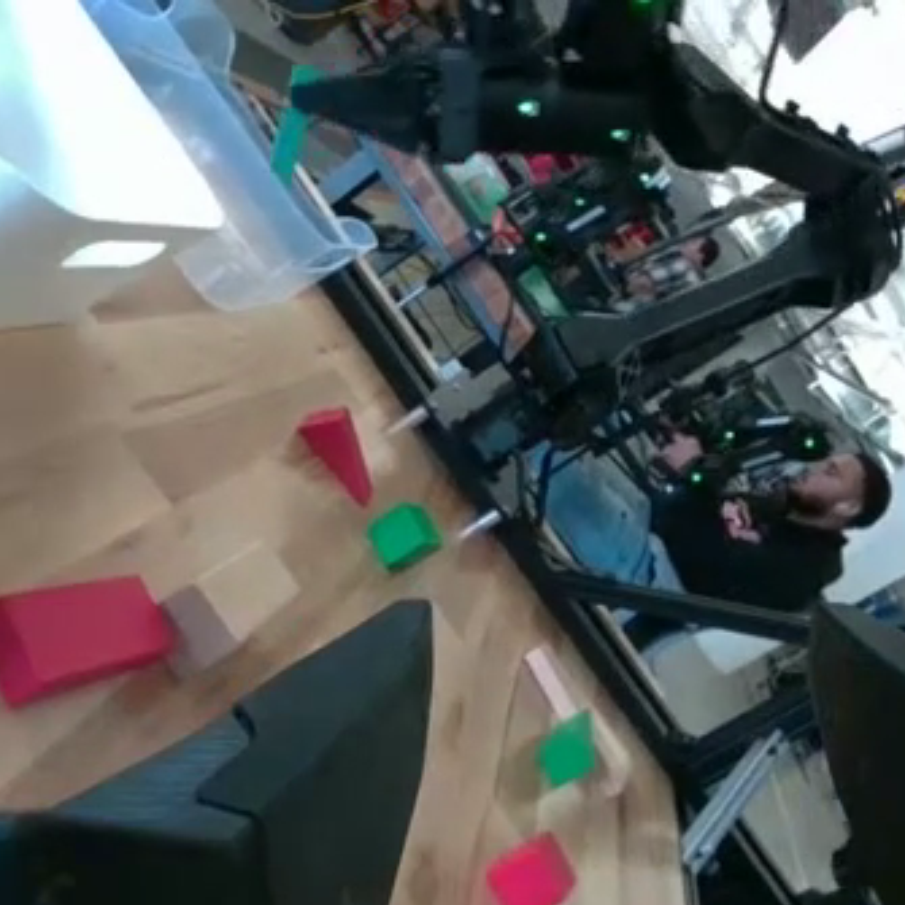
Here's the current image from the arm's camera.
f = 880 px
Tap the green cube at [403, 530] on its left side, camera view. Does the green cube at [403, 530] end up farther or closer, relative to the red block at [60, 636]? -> farther
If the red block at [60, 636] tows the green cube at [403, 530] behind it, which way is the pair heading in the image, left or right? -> left
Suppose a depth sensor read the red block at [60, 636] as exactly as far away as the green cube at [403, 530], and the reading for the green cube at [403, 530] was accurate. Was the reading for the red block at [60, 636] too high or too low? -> too high
